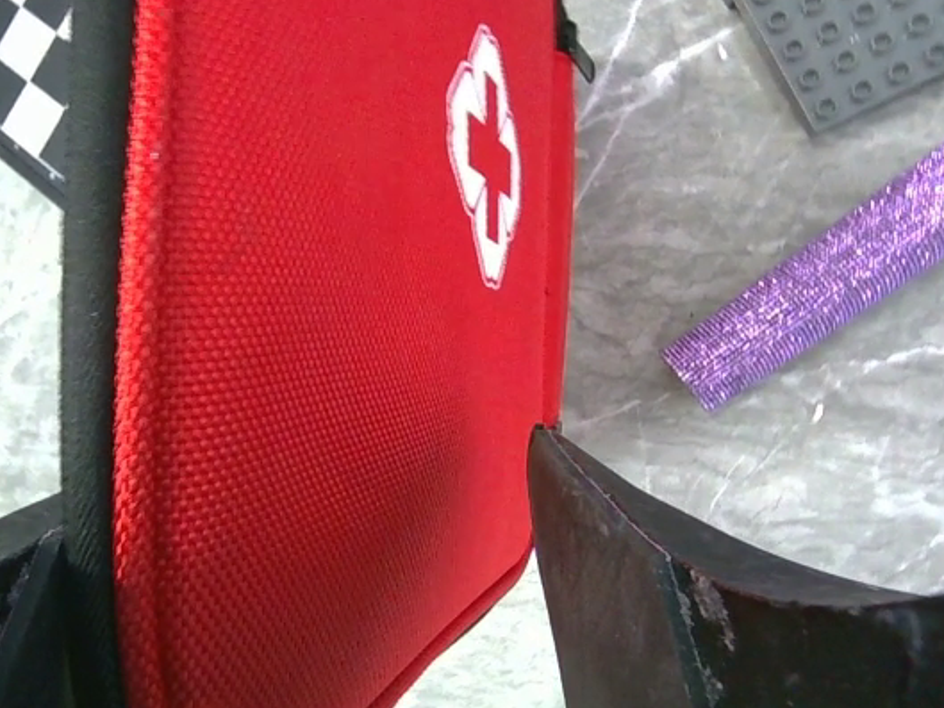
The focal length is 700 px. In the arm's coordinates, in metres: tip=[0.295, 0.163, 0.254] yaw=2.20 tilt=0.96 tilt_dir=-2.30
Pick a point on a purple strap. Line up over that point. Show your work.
Purple strap: pixel (896, 234)
Spot straight below the gripper: (366, 441)
Error right in the picture ≈ 0.168 m
Error up in the picture ≈ 0.077 m
Picture right, in the arm's axes = (cos(yaw), sin(yaw)) = (cos(2.20), sin(2.20)) = (-0.589, 0.808)
Picture up, in the arm's axes = (-sin(yaw), cos(yaw)) = (-0.808, -0.589)
Move = error right × picture right + error up × picture up = 0.168 × (-0.589, 0.808) + 0.077 × (-0.808, -0.589) = (-0.161, 0.090) m
Goal = tip + move = (0.295, 0.163) + (-0.161, 0.090) = (0.134, 0.253) m
Distance to move = √((-0.161)² + 0.090²) = 0.184 m
Lined up before moving (within 0.02 m)? 0.184 ≥ 0.02, so no
